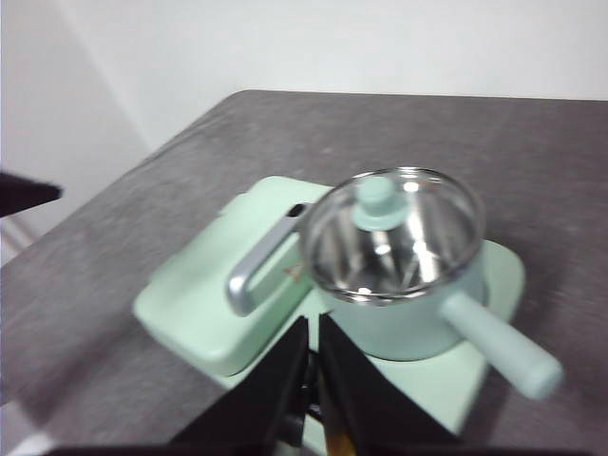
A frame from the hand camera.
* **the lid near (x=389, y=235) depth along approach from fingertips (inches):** 8.9
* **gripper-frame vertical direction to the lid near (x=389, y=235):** down
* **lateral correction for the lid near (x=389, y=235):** right
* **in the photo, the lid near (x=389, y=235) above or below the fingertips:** above
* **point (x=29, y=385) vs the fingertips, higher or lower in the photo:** lower
